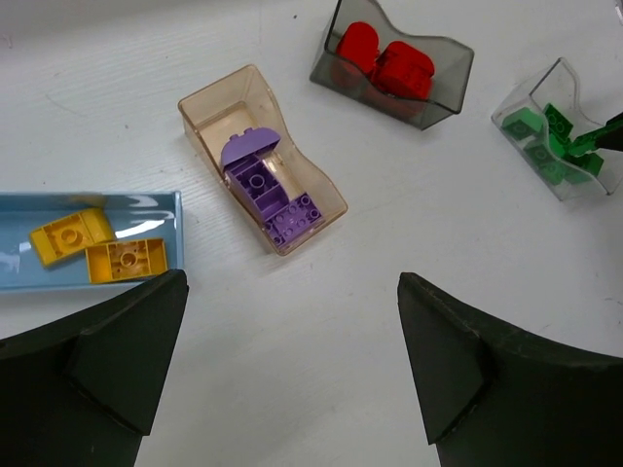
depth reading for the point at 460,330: 0.089 m
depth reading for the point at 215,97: 0.359 m
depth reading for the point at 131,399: 0.105 m
